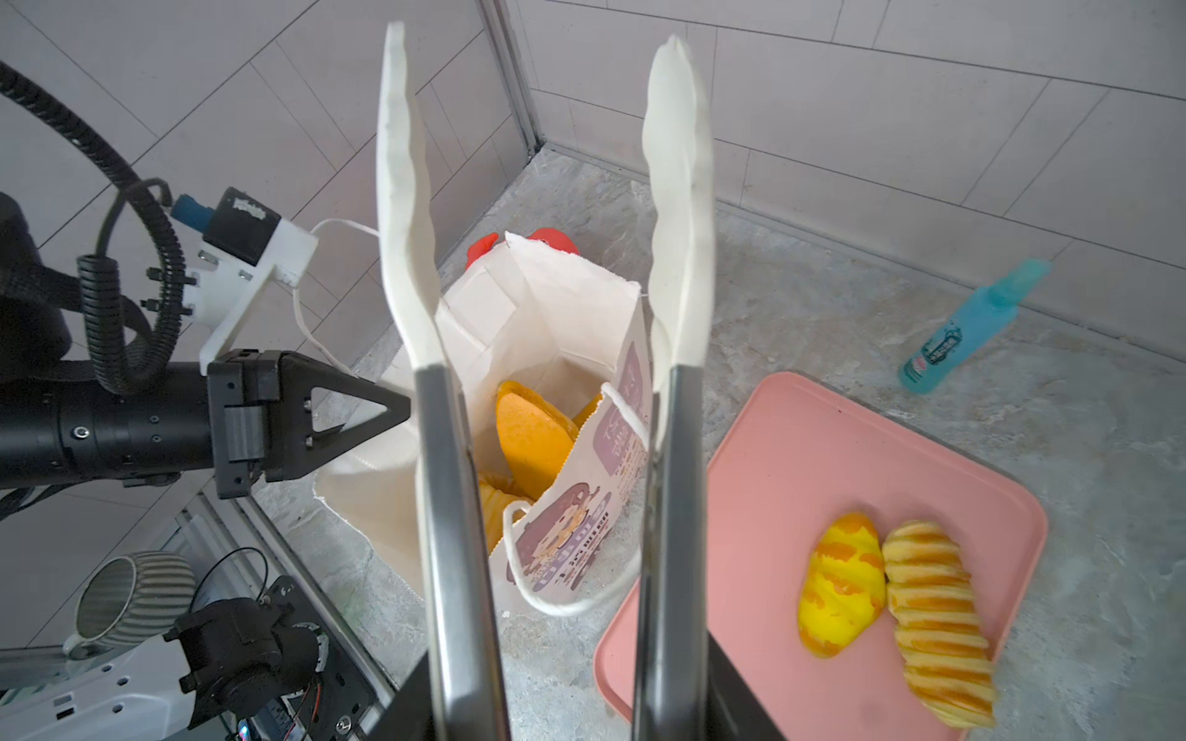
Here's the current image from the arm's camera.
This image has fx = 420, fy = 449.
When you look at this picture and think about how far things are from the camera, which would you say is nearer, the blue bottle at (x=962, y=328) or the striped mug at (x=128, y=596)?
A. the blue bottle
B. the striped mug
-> A.
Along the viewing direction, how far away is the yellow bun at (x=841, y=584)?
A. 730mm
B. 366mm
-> B.
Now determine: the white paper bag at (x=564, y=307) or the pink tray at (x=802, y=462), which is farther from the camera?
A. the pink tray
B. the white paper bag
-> A.
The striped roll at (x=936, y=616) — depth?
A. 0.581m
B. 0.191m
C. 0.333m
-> C.
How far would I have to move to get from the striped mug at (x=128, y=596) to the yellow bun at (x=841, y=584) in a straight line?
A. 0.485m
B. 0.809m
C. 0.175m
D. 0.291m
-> B.
